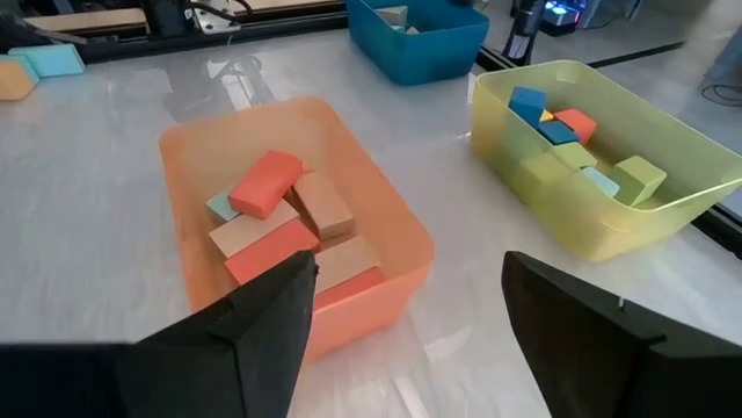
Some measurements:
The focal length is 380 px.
Q: Suppose the arm on whichever side of the frame is closer handles the green cube at 638,175. Is that the right-side arm?
A: Yes.
Q: Taking min over x of the image's centre point and the green cube at 638,175, which would be picked, the object or the centre?
A: The centre.
